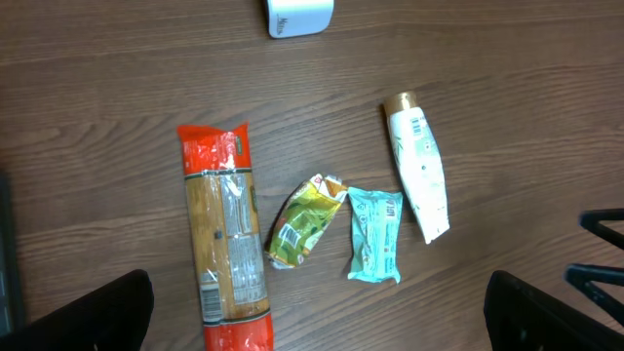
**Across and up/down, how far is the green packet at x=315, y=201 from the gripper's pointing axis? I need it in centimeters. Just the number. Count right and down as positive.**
[0.3, 13.8]

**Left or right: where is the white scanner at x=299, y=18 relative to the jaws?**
left

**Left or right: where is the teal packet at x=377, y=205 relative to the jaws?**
right

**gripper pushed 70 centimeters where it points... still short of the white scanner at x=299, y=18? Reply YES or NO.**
NO.

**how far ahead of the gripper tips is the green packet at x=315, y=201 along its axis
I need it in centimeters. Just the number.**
28.4

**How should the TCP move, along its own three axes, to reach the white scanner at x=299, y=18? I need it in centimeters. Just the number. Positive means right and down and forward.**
[-1.8, -7.7, 40.4]

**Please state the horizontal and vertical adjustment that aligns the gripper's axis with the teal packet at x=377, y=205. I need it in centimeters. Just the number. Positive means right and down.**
[9.0, 15.9]

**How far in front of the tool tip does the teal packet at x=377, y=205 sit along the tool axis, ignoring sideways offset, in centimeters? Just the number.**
30.9

